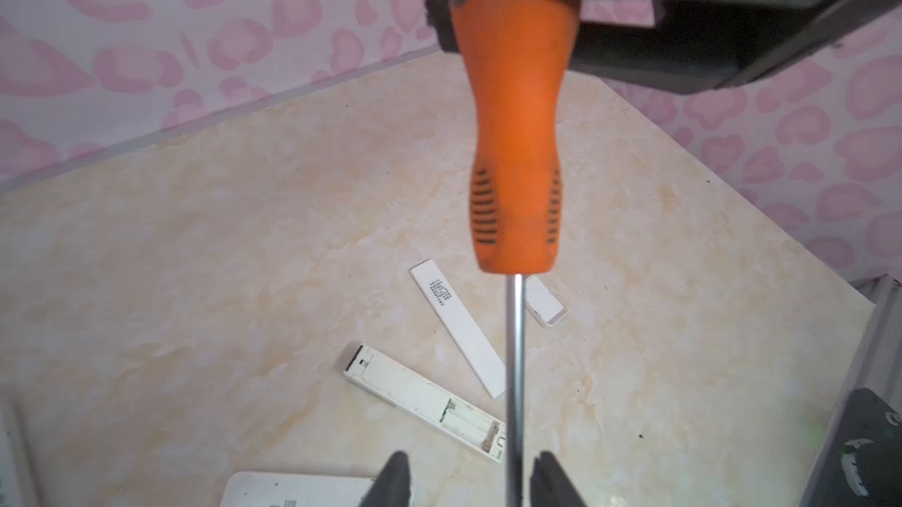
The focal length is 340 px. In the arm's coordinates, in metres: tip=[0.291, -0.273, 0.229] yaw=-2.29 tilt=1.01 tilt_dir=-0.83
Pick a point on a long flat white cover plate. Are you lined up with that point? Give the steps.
Long flat white cover plate: at (465, 337)
Spot straight below the gripper: (421, 487)
Error right in the picture: about 0.036 m
Error up in the picture: about 0.123 m
Picture right, in the arm's axes = (cos(yaw), sin(yaw)) = (cos(-2.29), sin(-2.29)) = (-0.659, -0.752)
Picture up, in the arm's axes = (-sin(yaw), cos(yaw)) = (0.752, -0.659)
Move = error right * picture right + error up * picture up = 0.036 * (-0.659, -0.752) + 0.123 * (0.752, -0.659) = (0.069, -0.108) m
Goal = tip + move = (0.291, -0.273) + (0.069, -0.108) = (0.360, -0.381) m
Distance to move = sqrt(0.069^2 + (-0.108)^2) = 0.128 m
Lined up (within 0.02 m)? 0.128 >= 0.02, so no
